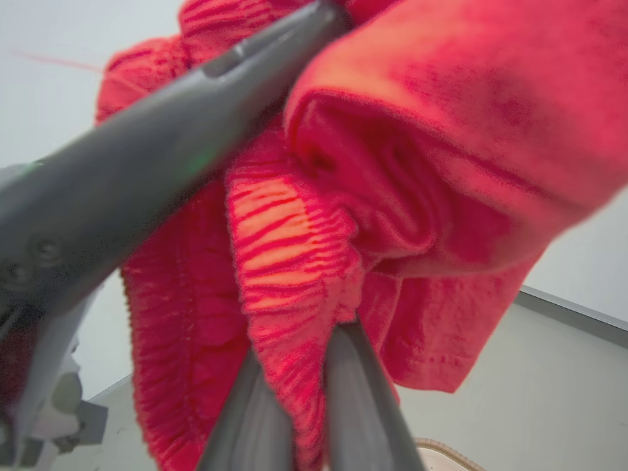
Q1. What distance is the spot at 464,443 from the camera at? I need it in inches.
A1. 22.0 in

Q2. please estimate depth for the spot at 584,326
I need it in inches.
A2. 28.1 in

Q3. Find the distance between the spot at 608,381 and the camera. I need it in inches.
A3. 24.3 in

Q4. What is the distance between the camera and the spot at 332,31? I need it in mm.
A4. 77 mm

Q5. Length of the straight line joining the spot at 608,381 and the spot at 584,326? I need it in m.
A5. 0.128 m

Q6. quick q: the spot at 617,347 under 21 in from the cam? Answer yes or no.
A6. no

